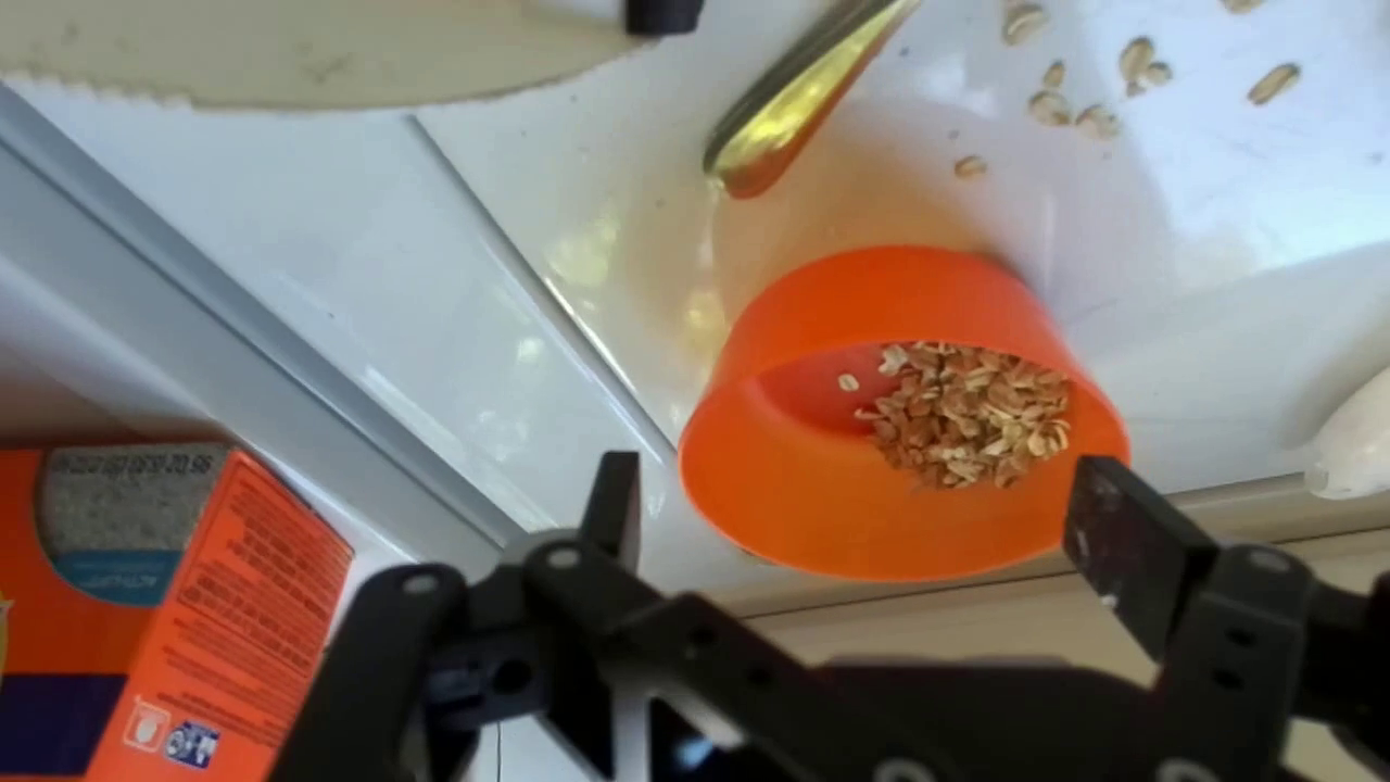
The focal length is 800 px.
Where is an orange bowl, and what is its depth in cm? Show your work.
Pixel: (788, 479)
Endpoints: (786, 564), (1022, 284)
Size in the image = √((1022 − 786)² + (564 − 284)²) = 366 px
Physical size ≈ 11.4 cm
Distance = focal length × physical size ÷ size in the image = 800 × 11.4 ÷ 366 = 24.9 cm
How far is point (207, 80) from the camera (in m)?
0.133
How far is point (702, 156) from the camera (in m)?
0.199
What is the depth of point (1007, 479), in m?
0.255
